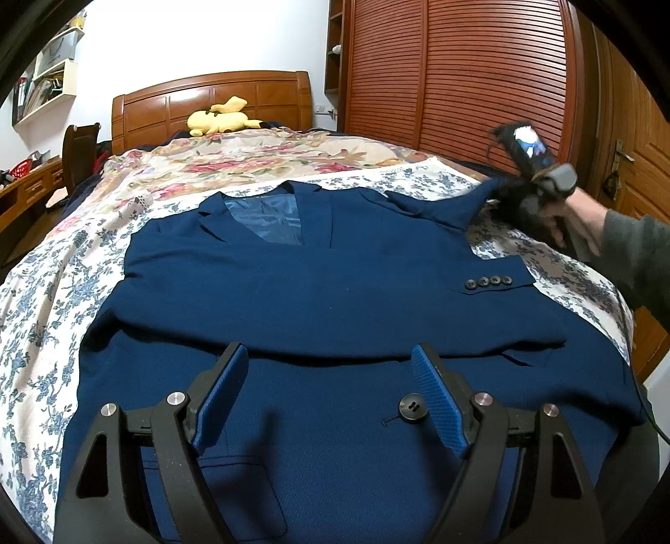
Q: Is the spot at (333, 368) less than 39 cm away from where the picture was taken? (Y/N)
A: Y.
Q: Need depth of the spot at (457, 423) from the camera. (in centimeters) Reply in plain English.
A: Estimated at 6.2 cm.
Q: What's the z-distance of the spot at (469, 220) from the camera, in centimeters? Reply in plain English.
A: Around 36.9 cm.
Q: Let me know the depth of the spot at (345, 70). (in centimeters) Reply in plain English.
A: Maybe 124.7 cm.
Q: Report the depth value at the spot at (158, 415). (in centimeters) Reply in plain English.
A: 5.9 cm.
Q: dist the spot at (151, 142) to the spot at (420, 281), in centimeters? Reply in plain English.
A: roughly 176.4 cm
